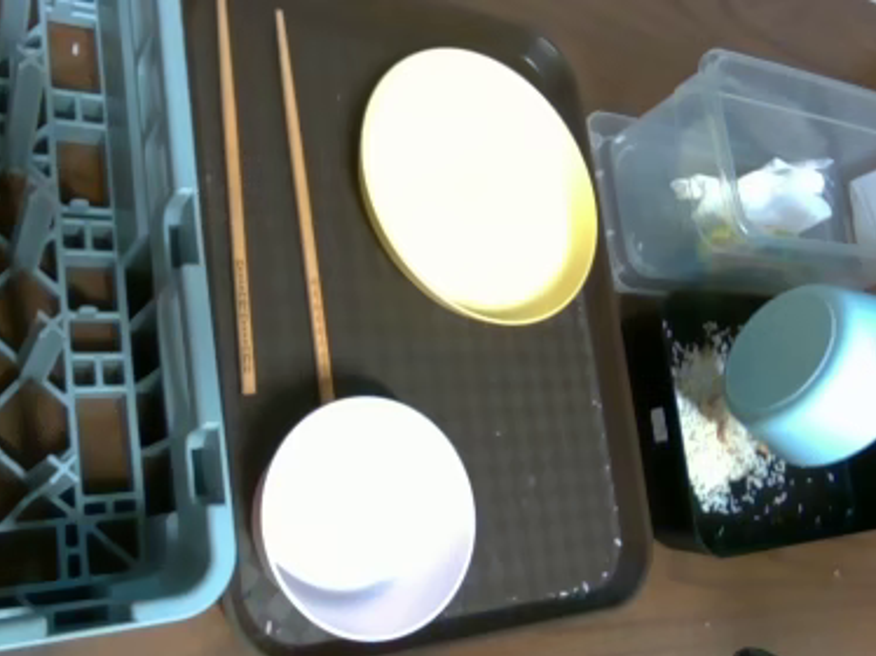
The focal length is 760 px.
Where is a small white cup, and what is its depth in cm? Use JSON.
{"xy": [818, 399], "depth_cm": 43.6}
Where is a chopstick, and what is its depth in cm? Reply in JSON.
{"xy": [286, 80], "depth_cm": 44.6}
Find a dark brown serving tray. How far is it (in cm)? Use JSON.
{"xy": [521, 387], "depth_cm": 49.5}
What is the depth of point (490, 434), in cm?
47.8
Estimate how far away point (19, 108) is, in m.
0.313
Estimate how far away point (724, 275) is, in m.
0.569
